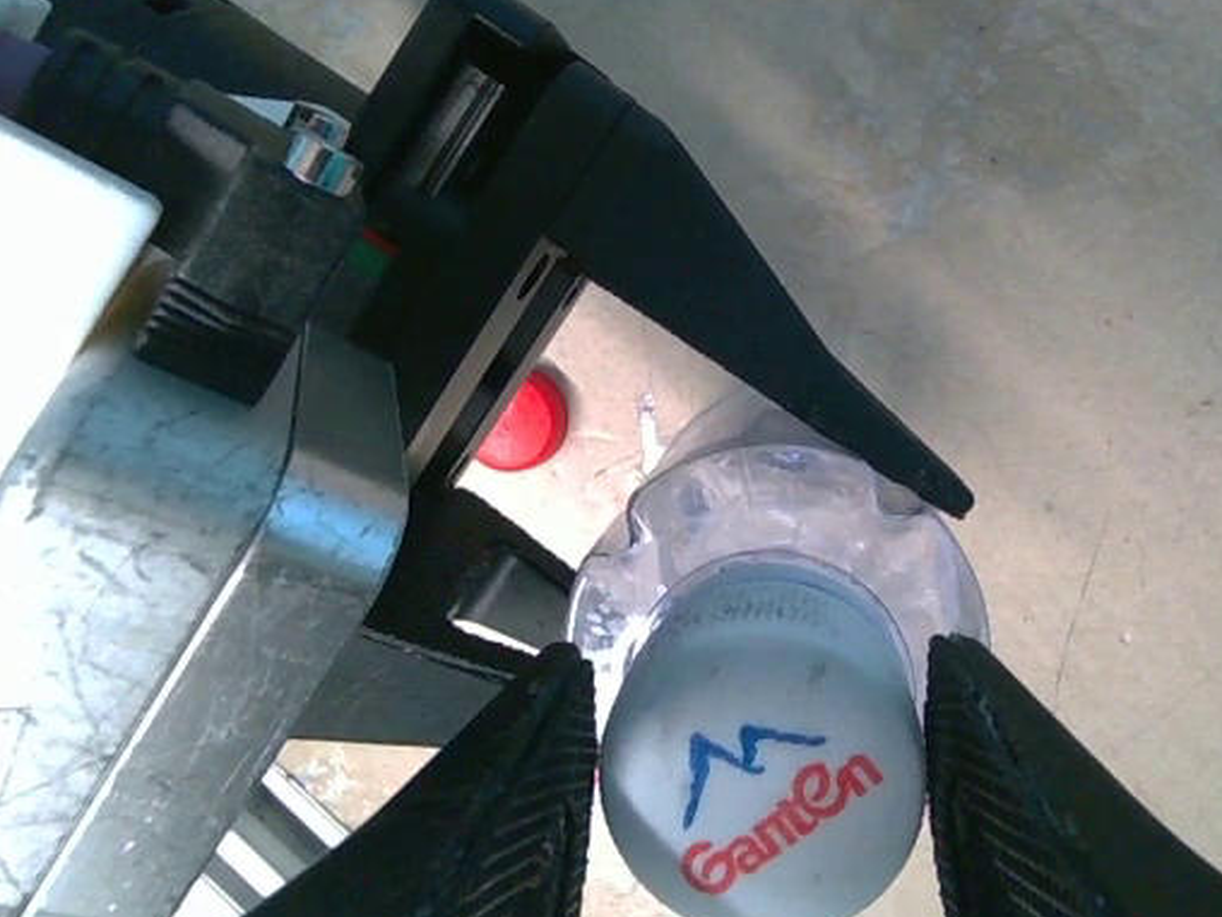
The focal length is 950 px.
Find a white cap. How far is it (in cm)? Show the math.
Pixel: (761, 768)
Opposite edges: (602, 747), (922, 747)
Apparent size = 922 - 602 = 320 px
Physical size ≈ 3.1 cm
Distance from the camera = focal length × physical size / apparent size = 950 × 3.1 / 320 = 9.2 cm
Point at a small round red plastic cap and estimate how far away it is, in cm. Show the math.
Pixel: (525, 434)
Opposite edges: (502, 471), (560, 388)
Apparent size = √((560 - 502)² + (471 - 388)²) = 101 px
Physical size ≈ 2.9 cm
Distance from the camera = focal length × physical size / apparent size = 950 × 2.9 / 101 = 27.3 cm
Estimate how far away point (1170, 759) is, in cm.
27.3
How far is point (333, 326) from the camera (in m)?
0.12
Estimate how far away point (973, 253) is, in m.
0.27
